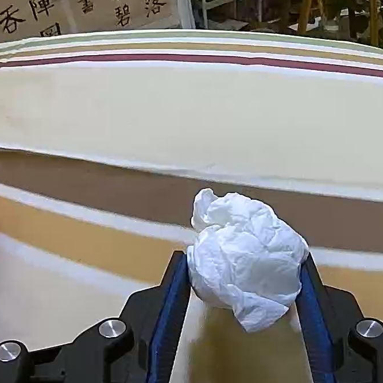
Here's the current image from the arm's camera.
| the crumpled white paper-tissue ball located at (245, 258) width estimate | 3.6 cm. |
